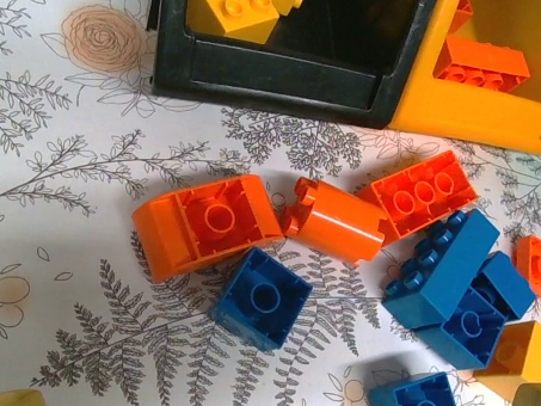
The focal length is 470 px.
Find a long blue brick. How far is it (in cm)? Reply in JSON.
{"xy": [446, 266], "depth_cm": 22.2}
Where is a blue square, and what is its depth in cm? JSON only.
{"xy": [264, 297], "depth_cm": 19.9}
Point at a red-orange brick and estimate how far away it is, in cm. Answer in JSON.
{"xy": [481, 61], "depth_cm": 27.4}
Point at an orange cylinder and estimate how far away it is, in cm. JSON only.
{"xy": [337, 220], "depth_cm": 21.0}
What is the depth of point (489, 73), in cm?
28.6
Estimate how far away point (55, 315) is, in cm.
18.4
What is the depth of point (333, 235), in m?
0.212
